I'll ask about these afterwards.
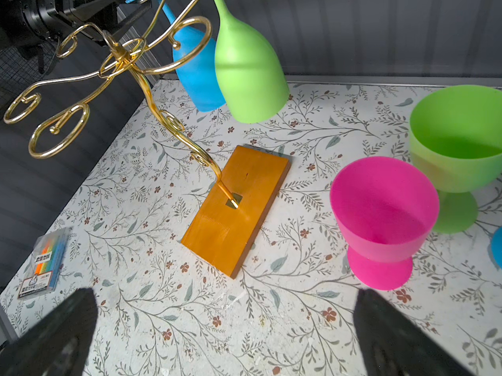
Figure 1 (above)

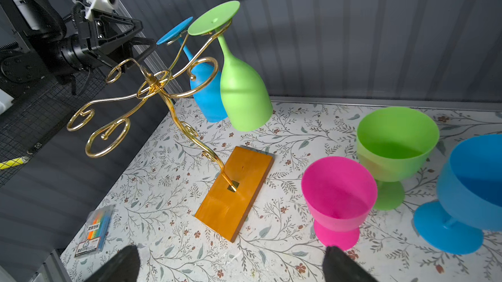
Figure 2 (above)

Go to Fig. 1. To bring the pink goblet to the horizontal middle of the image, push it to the left.
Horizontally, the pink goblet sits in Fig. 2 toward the right.
